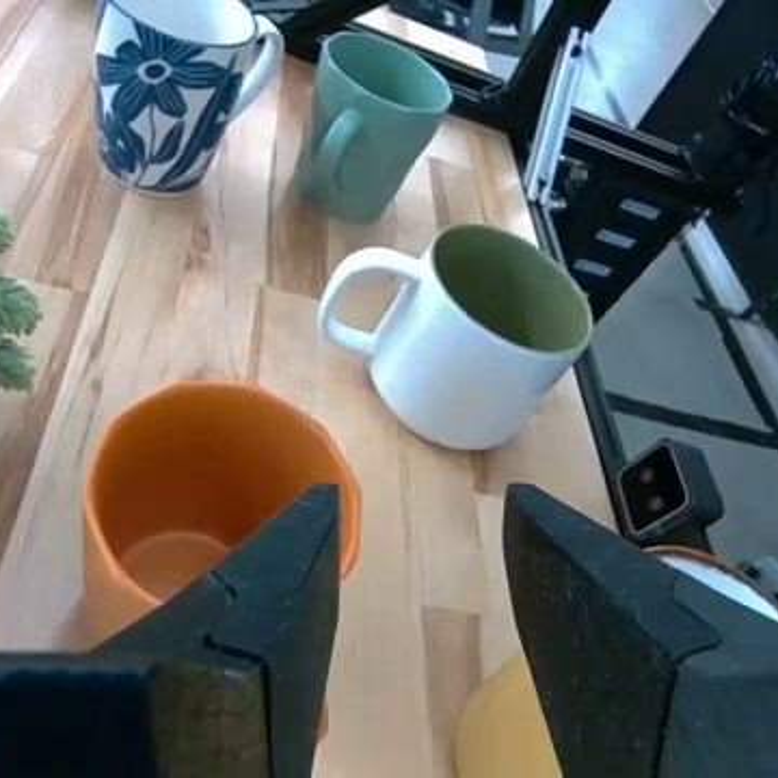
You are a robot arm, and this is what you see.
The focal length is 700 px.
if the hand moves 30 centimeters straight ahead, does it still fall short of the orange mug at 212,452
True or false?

false

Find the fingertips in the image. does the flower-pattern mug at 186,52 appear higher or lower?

The flower-pattern mug at 186,52 is higher in the image.

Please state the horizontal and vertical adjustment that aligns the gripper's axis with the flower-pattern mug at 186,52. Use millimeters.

To line the gripper up with the flower-pattern mug at 186,52 in its own frame, it should move 106 millimeters left and 100 millimeters up.

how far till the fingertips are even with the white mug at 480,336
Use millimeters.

The forward offset of the white mug at 480,336 from the gripper's fingertips along the tool axis is 229 millimeters.

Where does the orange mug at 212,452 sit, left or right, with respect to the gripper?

Aligning the TCP with the orange mug at 212,452 requires a shift to the left.

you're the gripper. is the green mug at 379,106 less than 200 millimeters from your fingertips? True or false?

false

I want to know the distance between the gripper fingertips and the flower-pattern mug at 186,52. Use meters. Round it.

From the end effector fingertips to the flower-pattern mug at 186,52 it is 0.34 meters.

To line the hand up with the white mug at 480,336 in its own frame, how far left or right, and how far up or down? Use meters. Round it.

To center the white mug at 480,336 on the tool axis, the gripper moves 0.04 meters right and 0.03 meters down.

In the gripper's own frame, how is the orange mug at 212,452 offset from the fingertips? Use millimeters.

The TCP reaches the orange mug at 212,452 after a tool-frame translation of 69 millimeters left, 56 millimeters down and 145 millimeters forward.

